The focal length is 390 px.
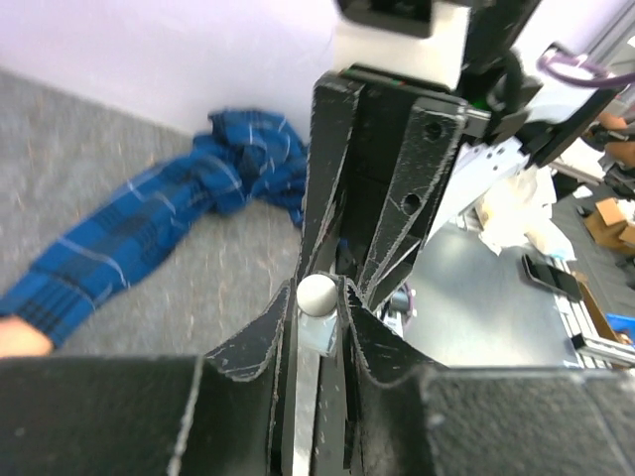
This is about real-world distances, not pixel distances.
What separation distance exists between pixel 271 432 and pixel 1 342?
44.8 cm

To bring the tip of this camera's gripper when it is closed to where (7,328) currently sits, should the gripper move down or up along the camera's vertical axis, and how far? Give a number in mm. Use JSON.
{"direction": "down", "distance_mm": 71}

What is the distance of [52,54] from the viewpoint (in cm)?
68.0

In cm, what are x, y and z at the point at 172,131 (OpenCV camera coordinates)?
(-28.1, -20.1, 72.0)

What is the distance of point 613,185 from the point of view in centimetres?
335.2

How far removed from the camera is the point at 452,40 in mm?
164

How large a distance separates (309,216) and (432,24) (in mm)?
96

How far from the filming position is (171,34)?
2.126 ft

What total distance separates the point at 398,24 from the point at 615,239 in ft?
10.981

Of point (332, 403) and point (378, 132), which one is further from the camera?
point (332, 403)

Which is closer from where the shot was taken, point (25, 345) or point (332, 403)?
point (25, 345)

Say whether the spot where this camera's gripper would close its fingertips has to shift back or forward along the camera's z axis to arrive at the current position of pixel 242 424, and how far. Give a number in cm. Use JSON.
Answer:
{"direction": "back", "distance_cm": 9.8}

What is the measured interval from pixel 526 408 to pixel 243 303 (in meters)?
0.538

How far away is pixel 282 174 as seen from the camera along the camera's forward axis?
66.4 centimetres

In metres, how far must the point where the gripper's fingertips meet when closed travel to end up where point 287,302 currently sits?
0.033

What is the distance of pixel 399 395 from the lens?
4.2 cm

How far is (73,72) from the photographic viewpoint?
27.65 inches

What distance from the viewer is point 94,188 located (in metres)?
0.579

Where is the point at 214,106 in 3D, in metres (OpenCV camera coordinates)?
(-0.207, -0.253, 0.738)

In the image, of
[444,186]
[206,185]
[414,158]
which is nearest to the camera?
[414,158]

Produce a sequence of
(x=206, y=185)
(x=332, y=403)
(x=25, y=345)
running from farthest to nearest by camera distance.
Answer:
1. (x=206, y=185)
2. (x=332, y=403)
3. (x=25, y=345)

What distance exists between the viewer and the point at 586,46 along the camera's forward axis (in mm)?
624

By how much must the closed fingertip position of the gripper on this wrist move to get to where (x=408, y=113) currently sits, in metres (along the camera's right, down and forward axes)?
(0.040, -0.075, 0.024)

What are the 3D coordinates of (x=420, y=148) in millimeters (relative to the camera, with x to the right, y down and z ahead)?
(41, -39, 165)

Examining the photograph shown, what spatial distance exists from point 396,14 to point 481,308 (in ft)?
2.169

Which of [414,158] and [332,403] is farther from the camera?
[332,403]

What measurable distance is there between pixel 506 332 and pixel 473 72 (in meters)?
0.602
